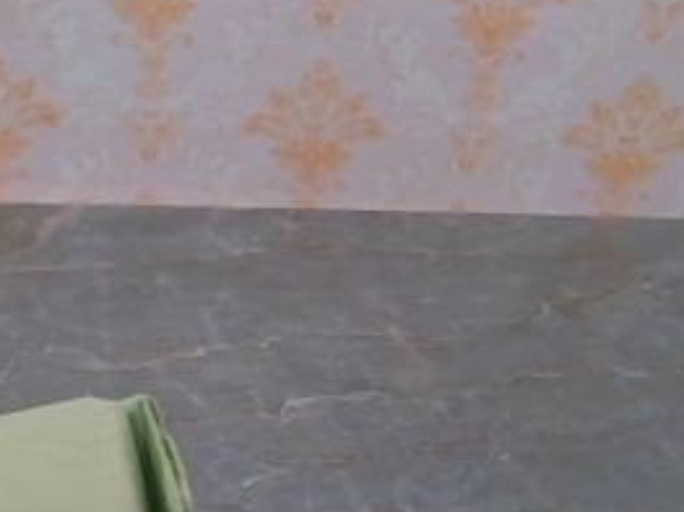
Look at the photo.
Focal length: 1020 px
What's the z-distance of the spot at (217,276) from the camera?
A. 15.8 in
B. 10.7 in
A
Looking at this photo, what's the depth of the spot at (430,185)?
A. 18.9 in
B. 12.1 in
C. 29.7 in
A
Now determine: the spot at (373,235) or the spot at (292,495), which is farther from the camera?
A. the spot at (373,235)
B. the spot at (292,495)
A
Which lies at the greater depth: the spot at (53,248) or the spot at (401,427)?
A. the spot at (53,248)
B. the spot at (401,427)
A
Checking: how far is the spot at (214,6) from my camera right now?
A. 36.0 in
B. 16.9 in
B
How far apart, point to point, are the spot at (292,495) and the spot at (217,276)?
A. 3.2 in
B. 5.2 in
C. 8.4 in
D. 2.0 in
B
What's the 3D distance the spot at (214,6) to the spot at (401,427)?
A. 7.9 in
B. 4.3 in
A
